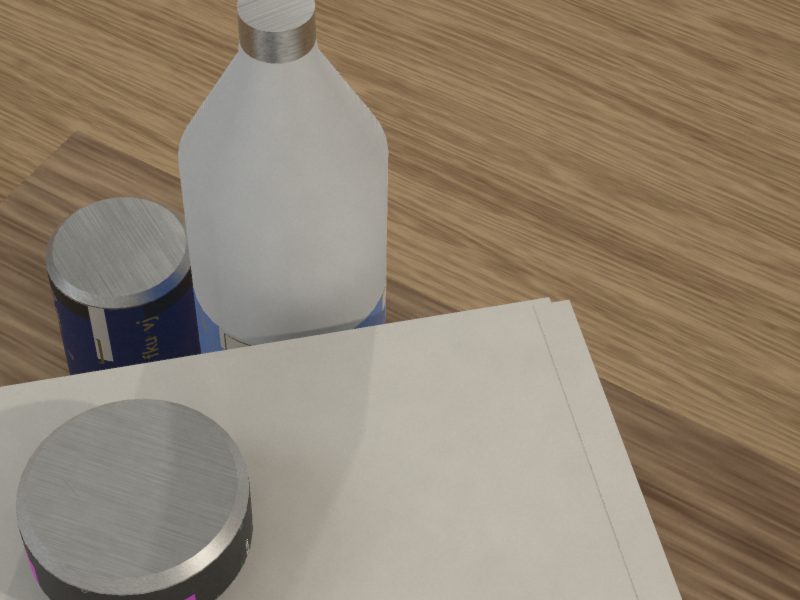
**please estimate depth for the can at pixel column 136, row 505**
approx. 60.2 centimeters

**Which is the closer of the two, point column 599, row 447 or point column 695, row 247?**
point column 599, row 447

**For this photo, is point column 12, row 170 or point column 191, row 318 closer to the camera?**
point column 191, row 318

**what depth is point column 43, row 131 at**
approx. 189.3 centimeters

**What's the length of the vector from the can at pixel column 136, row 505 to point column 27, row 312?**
approx. 36.2 centimeters

